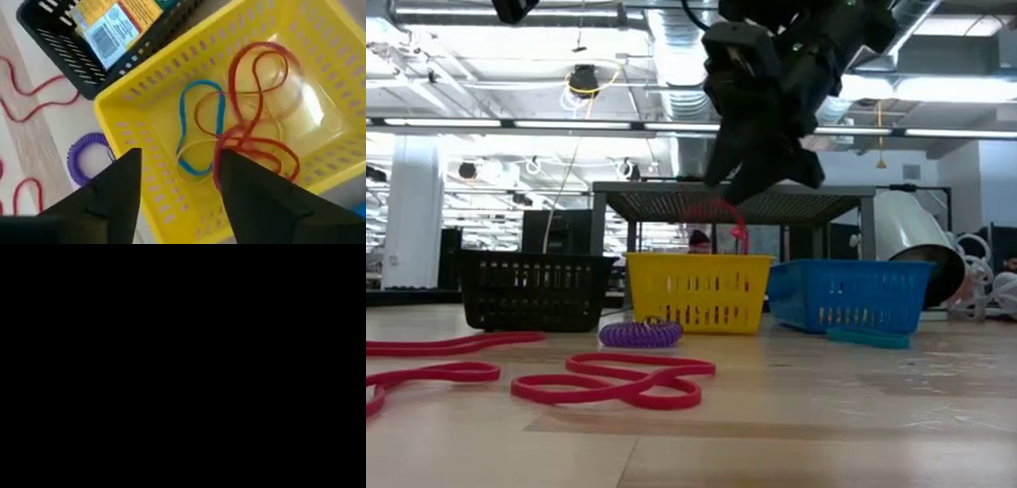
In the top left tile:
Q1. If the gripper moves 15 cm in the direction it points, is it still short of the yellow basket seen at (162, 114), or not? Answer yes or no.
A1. no

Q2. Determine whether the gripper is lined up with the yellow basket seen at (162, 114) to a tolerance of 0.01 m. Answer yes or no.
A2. no

